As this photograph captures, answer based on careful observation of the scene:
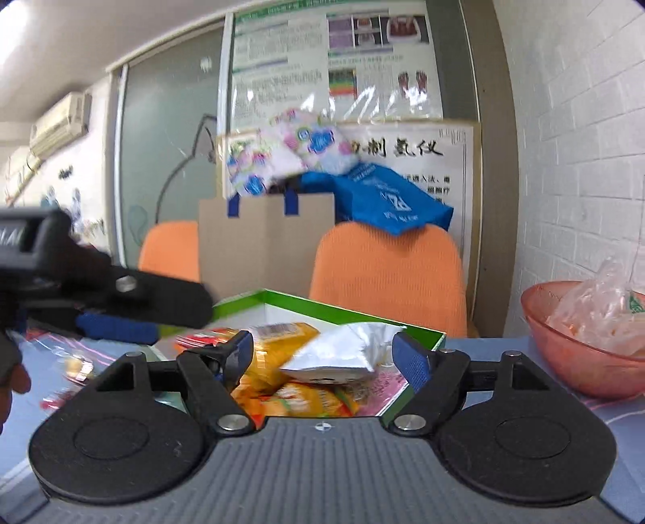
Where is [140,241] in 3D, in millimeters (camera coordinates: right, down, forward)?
(-922, -97, 1287)

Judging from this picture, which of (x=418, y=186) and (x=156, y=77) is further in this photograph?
(x=156, y=77)

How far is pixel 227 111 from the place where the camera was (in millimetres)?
1011

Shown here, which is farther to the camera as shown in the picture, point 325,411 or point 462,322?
point 462,322

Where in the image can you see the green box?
(343,308)

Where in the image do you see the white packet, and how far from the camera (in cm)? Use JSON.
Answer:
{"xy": [343, 355], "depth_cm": 20.3}

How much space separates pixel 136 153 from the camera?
1192 millimetres

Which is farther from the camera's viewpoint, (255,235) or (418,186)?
(418,186)

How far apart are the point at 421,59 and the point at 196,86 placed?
0.915 meters

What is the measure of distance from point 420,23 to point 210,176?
100.0 cm

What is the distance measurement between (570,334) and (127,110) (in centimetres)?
179.9

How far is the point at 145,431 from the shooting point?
0.148 feet

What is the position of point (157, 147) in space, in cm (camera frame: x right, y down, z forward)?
(-77.8, -52.4, 115.8)

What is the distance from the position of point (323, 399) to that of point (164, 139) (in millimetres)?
1355

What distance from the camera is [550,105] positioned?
510 millimetres

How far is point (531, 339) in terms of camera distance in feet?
1.152

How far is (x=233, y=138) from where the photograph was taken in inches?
39.86

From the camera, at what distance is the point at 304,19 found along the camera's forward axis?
85.9 centimetres

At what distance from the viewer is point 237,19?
90.6cm
